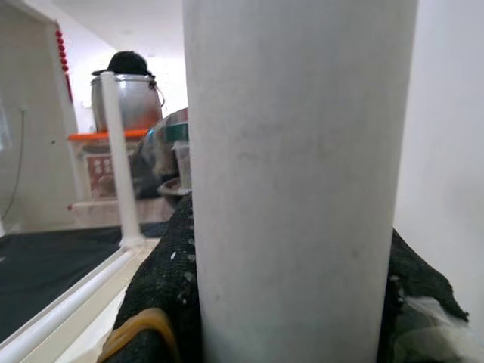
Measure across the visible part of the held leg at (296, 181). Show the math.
Real span ≈ 4.1 cm
Endpoints: (193, 181), (397, 181)
Span in the image = 397 − 193 = 204 px
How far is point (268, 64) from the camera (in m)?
0.052
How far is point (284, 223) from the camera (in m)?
0.053
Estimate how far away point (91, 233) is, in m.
0.855
